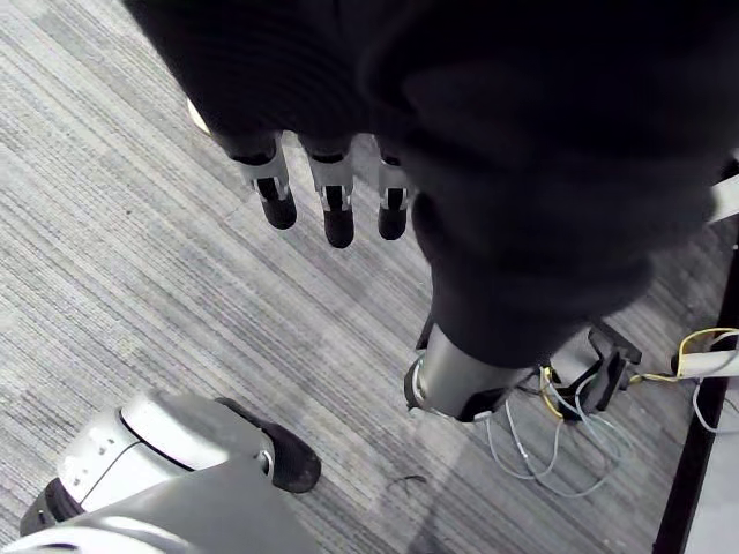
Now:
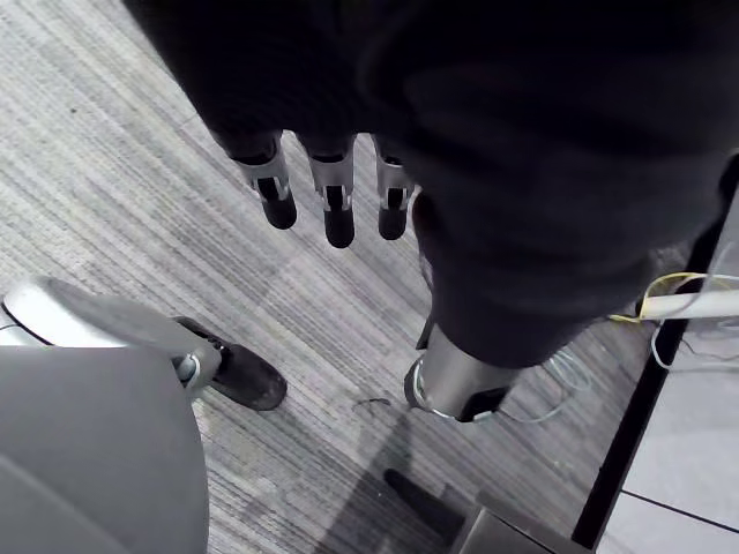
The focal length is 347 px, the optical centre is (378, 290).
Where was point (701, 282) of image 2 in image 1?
[735, 338]
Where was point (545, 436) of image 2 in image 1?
[592, 512]
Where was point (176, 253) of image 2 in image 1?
[218, 335]
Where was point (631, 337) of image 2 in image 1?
[671, 398]
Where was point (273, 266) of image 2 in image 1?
[307, 342]
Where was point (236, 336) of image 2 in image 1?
[272, 414]
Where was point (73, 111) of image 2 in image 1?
[128, 212]
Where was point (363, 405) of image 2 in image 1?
[398, 484]
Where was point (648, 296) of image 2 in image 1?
[683, 352]
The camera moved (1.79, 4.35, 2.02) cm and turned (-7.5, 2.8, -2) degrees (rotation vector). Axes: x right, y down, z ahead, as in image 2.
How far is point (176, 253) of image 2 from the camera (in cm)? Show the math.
Match in image 1: (218, 335)
Lens distortion: small
Without the rotation = (218, 335) rotated by (7.5, -2.8, 2) degrees = (198, 284)
Parallax in y = 284 − 253 = 31 px
Pixels from centre = 284 − 290 = -6 px
Depth = (focal length × move down − pixels from centre × move ahead) / parallax = (347 × 4.35 − (-6) × 2.02) / 31 = (1509.45 − (-12.12)) / 31 = 1521.57 / 31 = 49.1 cm
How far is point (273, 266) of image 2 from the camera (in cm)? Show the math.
Match in image 1: (307, 342)
Lens distortion: small
Without the rotation = (307, 342) rotated by (7.5, -2.8, 2) degrees = (289, 294)
Parallax in y = 294 − 266 = 28 px
Pixels from centre = 294 − 290 = 4 px
Depth = (focal length × move down − pixels from centre × move ahead) / parallax = (347 × 4.35 − 4 × 2.02) / 28 = (1509.45 − 8.08) / 28 = 1501.37 / 28 = 53.6 cm
